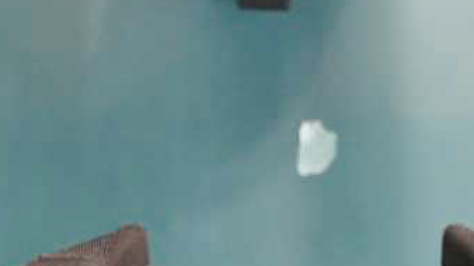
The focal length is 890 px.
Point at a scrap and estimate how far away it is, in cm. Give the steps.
Position in the image: (317, 149)
Endpoints: (316, 119), (316, 175)
Size in pixels = 175 − 119 = 56 px
Physical size ≈ 1.9 cm
Distance from the camera = focal length × physical size ÷ size in pixels = 890 × 1.9 ÷ 56 = 30.2 cm
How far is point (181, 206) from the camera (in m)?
0.28
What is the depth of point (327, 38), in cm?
30.1
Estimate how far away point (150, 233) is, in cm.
28.1
